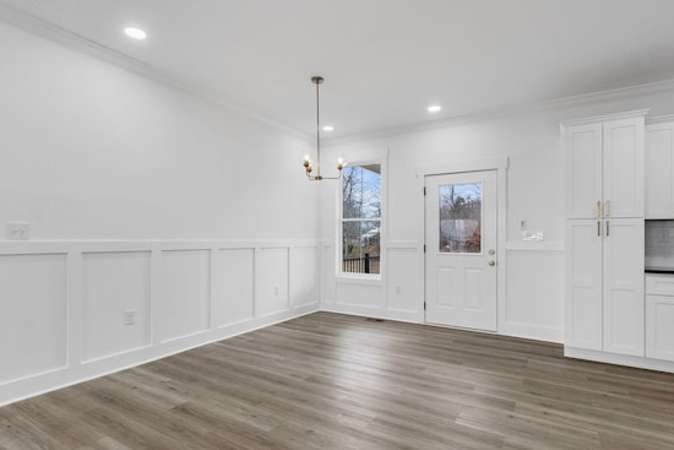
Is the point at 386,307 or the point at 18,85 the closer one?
the point at 18,85

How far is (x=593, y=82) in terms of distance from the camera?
3924mm

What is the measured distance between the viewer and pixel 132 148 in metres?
3.52

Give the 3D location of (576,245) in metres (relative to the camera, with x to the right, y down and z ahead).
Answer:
(2.49, 0.22, 3.81)

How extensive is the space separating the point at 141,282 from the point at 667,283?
497 cm

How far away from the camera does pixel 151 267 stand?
11.8 ft

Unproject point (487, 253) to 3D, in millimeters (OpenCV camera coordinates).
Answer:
(1963, 375, 4796)

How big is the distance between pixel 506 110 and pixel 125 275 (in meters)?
4.72

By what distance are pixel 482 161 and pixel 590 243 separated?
1.65m

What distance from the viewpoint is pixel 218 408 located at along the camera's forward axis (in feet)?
8.43

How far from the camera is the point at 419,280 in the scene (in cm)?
524

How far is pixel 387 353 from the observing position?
382 centimetres

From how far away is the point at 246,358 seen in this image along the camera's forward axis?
365 centimetres

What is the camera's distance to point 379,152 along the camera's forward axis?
5.67 meters

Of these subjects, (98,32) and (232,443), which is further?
(98,32)

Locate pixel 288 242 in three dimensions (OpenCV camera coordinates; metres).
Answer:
(-0.72, 0.26, 5.44)

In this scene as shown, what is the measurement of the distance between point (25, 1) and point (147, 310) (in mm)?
2616

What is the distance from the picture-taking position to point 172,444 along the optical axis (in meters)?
2.12

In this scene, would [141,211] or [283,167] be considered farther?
[283,167]

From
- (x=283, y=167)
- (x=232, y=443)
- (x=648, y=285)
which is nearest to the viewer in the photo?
(x=232, y=443)

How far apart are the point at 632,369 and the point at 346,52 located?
13.1ft

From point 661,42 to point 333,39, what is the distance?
2742mm

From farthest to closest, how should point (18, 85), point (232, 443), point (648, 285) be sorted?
1. point (648, 285)
2. point (18, 85)
3. point (232, 443)
